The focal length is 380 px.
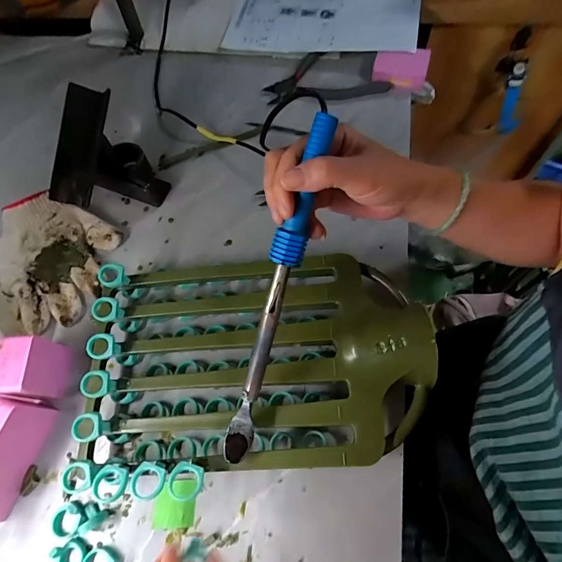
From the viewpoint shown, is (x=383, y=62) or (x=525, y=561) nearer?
(x=525, y=561)

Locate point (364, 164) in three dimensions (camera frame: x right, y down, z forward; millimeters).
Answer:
(62, -85, 280)

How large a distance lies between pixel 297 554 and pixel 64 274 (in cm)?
39.9

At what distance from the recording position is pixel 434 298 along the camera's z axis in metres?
1.223

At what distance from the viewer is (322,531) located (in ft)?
1.128

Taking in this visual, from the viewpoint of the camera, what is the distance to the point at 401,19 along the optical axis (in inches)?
27.99

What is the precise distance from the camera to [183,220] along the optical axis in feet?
1.644

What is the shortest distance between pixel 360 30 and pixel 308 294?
555mm

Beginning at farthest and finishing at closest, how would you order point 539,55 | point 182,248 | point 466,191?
point 539,55 > point 182,248 > point 466,191

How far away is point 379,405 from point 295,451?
0.082 meters

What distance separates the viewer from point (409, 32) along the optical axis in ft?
2.465

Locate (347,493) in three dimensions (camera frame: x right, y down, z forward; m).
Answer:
(0.062, 0.198, 0.355)

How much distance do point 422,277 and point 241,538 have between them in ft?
3.234

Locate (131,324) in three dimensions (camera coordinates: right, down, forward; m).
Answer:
(-0.169, 0.050, 0.430)

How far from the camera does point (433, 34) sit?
0.625 m

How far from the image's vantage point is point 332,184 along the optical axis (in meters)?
0.265

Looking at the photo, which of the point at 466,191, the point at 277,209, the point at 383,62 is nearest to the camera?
the point at 277,209

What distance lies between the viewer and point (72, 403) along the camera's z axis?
0.412 meters

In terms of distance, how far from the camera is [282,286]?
29.5 cm

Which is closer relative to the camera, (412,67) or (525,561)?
(525,561)

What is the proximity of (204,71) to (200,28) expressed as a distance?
0.393 feet

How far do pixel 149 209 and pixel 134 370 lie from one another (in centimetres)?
21.9

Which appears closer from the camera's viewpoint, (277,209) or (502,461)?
(277,209)
